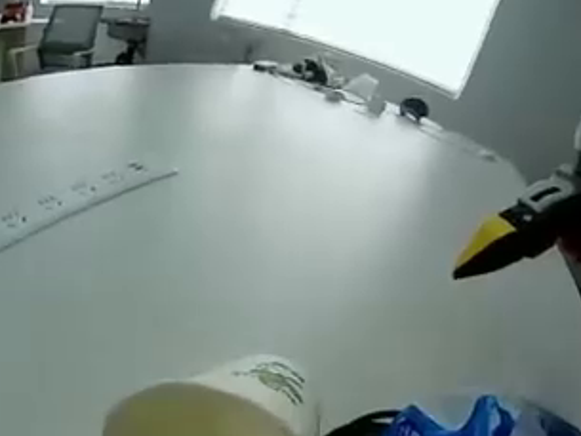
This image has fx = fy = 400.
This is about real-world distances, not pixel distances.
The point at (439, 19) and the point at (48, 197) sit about 231.9 centimetres from each other.
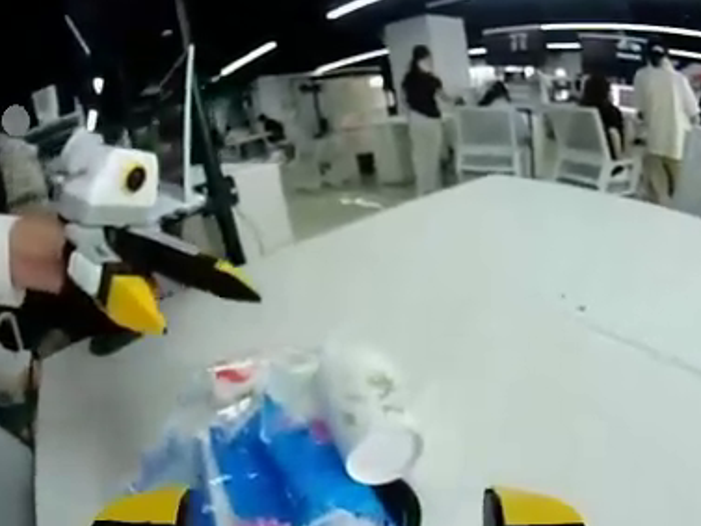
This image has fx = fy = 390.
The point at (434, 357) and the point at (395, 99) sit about 521.4 centimetres from each other.
